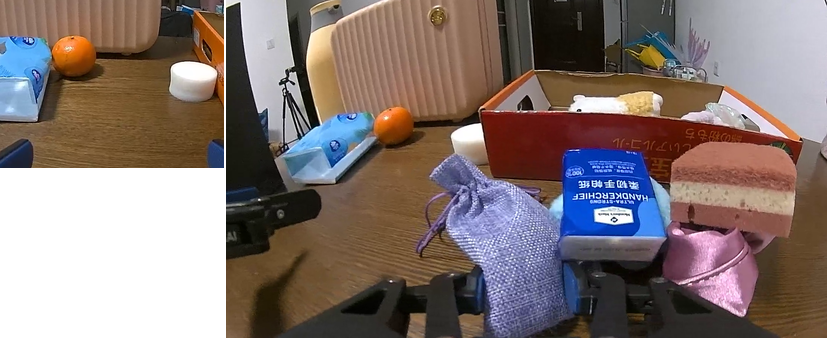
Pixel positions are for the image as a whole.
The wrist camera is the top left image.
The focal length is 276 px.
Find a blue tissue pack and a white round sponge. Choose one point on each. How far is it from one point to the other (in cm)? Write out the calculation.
Blue tissue pack: at (5, 78), depth ≈ 26.4 cm
White round sponge: at (193, 80), depth ≈ 32.2 cm
Offset across the image ≈ 20.4 cm
Depth offset = 32.2 - 26.4 = 5.8 cm
Total distance = √(offset across the image² + depth offset²) = √(20.4² + 5.8²) = 21.2 cm
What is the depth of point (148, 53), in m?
0.471
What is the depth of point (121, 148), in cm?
25.4
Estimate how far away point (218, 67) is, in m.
0.331
